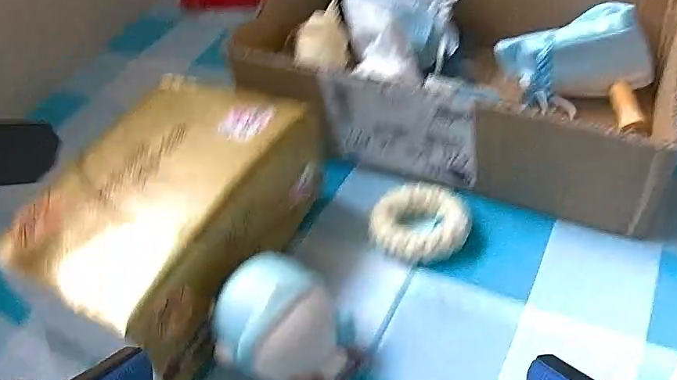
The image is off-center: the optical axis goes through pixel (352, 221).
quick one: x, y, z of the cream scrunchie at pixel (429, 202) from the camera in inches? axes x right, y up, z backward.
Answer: (1.6, 0.4, -10.9)
